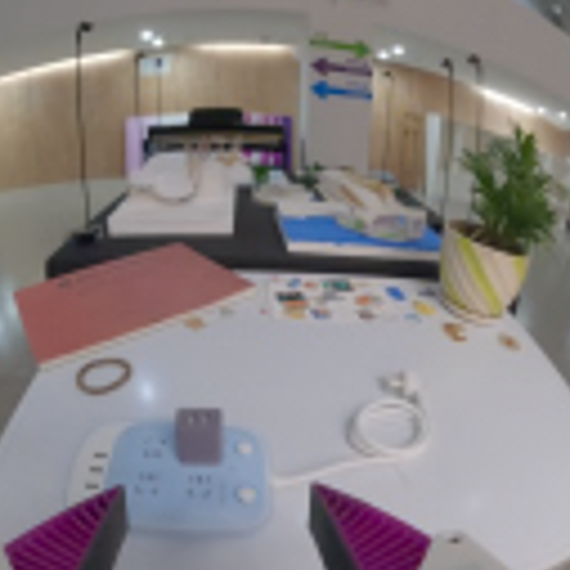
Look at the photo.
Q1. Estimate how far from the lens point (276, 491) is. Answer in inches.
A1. 12.9 inches

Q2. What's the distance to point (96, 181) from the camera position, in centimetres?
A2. 507.6 centimetres

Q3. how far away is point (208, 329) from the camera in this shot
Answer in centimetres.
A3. 56.8 centimetres

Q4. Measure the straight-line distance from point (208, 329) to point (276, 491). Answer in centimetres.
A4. 29.2 centimetres

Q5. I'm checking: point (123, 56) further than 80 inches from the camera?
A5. yes

